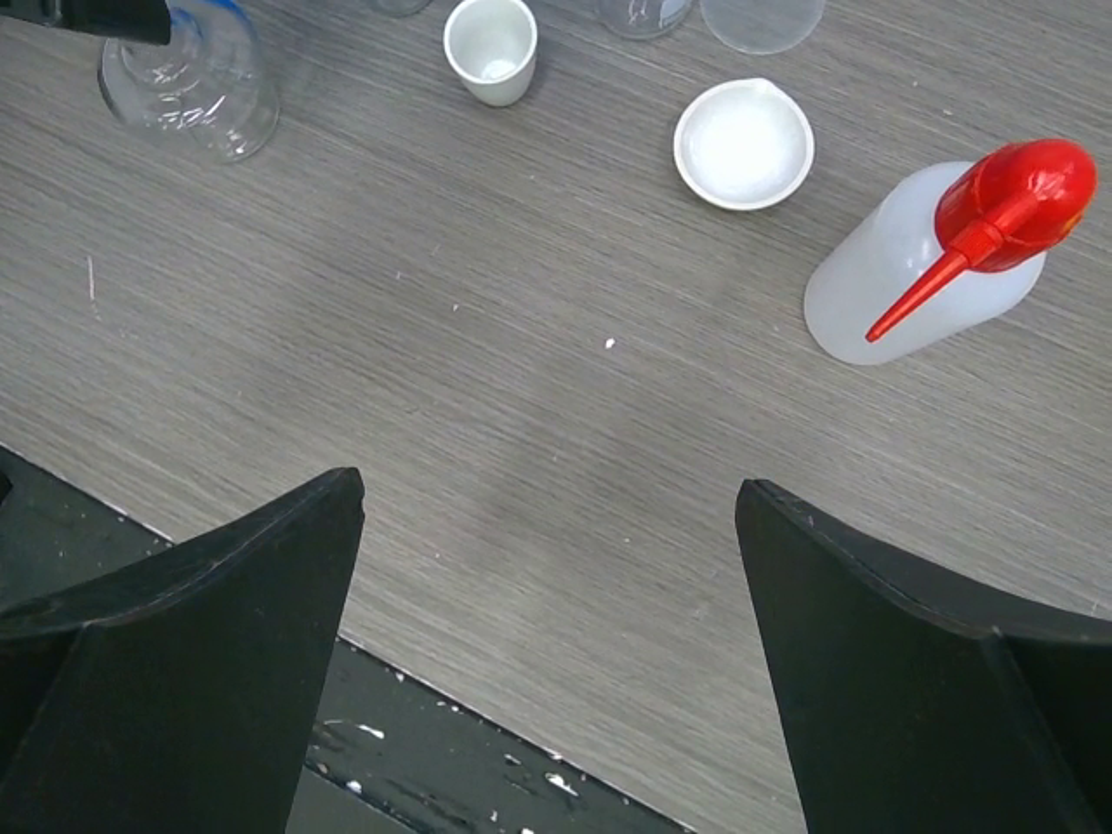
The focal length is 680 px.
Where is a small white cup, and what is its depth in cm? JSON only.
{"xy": [489, 33], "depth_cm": 33.1}
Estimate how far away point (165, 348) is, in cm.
35.5
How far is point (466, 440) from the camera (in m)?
0.34
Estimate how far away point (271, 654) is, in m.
0.11
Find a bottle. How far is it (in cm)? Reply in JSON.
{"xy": [928, 277], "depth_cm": 19.6}
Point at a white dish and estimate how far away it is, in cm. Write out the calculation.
Location: (742, 146)
Endpoints: (682, 176), (804, 115)
Apparent size = √((804 - 682)² + (176 - 115)²) = 136 px
Physical size ≈ 6.6 cm
Distance = focal length × physical size / apparent size = 680 × 6.6 / 136 = 33.0 cm
